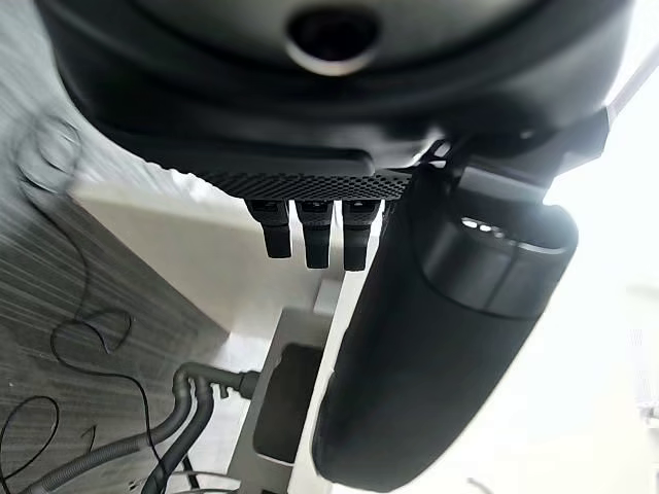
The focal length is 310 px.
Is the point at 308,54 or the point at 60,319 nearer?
the point at 308,54

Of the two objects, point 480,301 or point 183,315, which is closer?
point 480,301

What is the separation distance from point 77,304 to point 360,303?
0.905 meters

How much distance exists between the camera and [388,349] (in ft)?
0.247

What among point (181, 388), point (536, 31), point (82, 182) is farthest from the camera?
point (181, 388)

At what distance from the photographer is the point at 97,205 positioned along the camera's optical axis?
66.8 cm

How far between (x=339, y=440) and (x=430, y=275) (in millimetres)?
53

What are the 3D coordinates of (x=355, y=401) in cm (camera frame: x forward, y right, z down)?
(7.9, 0.3, 3.6)

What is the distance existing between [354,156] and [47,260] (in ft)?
2.733

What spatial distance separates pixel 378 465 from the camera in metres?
0.084

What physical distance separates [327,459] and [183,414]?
89.6 centimetres

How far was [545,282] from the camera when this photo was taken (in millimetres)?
61

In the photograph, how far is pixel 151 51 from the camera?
4.9cm

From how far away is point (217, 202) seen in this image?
0.758 meters

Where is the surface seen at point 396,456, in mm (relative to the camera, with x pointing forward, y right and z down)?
(81, 14, 51)

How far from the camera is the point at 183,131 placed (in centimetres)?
6.2

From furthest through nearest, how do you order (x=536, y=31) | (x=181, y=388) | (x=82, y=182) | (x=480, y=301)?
(x=181, y=388)
(x=82, y=182)
(x=480, y=301)
(x=536, y=31)

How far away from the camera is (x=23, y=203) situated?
21.91 inches

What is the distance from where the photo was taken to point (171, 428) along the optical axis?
767 mm

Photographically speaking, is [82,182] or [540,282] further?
[82,182]

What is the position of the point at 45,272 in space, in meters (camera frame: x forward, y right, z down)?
(0.640, -0.614, 0.026)

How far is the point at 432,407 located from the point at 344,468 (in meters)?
0.034

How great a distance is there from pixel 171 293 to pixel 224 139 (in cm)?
106.4
